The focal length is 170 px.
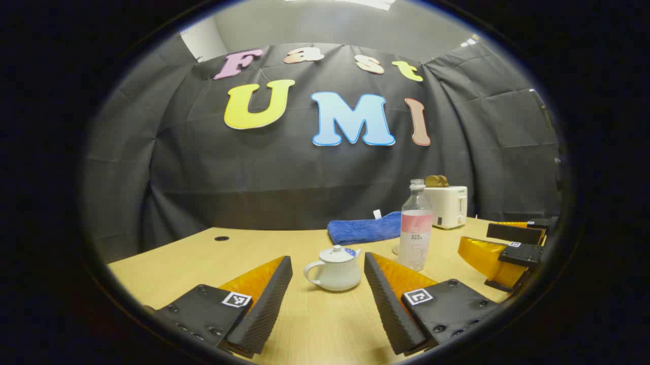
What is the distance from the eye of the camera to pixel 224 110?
0.616m

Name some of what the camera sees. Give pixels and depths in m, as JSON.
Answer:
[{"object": "teapot", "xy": [333, 268], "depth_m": 0.227}]

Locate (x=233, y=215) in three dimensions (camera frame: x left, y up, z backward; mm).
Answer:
(403, -134, -621)

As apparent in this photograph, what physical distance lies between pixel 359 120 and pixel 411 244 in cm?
63.3

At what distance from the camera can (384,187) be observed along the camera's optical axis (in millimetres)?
672

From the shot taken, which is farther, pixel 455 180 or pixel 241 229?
pixel 455 180

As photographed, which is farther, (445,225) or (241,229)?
(241,229)

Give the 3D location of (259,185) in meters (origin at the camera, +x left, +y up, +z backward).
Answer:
(0.273, 0.014, -0.630)

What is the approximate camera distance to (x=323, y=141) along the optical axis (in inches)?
26.08

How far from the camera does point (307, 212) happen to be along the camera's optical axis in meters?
0.648

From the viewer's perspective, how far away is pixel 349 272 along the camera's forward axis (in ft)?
0.748

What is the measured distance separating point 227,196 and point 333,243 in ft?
1.625

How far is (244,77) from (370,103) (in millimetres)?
741

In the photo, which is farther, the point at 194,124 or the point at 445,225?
the point at 194,124

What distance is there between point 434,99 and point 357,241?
3.511 ft

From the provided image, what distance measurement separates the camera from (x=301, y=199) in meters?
0.646

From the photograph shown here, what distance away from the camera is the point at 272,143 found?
64.5 cm

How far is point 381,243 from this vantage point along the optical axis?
1.470 feet
